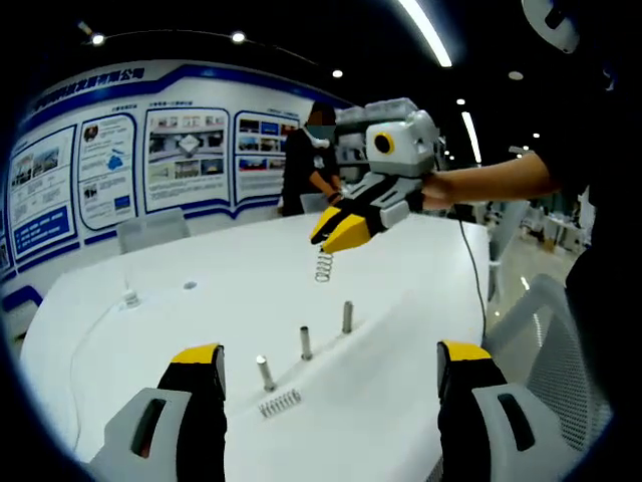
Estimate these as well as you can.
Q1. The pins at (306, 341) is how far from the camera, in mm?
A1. Depth: 269 mm.

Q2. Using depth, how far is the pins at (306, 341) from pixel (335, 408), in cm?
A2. approx 10.0 cm

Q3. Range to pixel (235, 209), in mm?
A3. It's roughly 2221 mm from the lens.

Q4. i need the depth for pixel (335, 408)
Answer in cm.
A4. 19.9 cm or so.

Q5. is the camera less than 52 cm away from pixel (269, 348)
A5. Yep.

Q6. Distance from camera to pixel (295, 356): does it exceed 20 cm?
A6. Yep.

